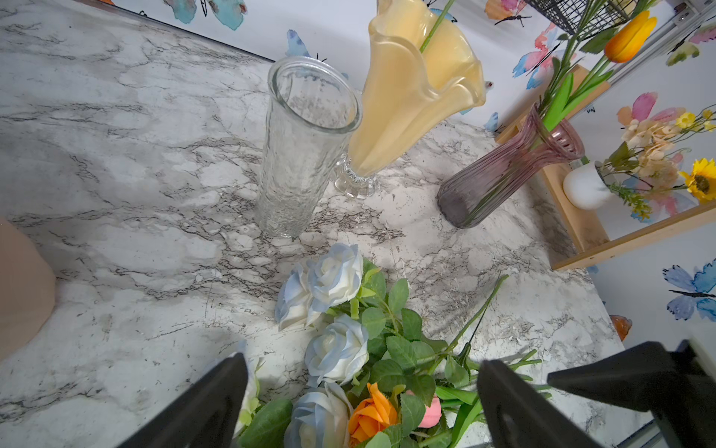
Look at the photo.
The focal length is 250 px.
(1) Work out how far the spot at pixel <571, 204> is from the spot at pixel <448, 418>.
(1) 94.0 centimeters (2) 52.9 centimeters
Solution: (2)
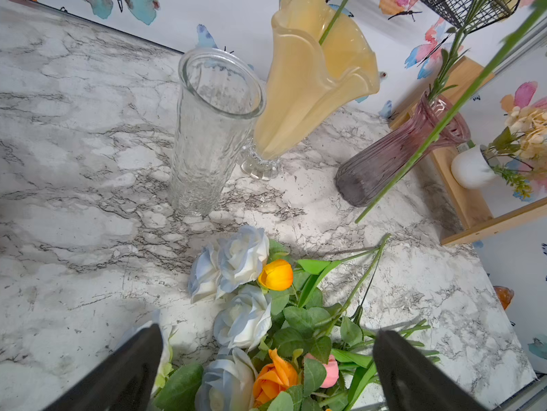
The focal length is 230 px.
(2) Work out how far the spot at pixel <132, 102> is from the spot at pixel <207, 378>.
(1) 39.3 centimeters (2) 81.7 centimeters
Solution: (1)
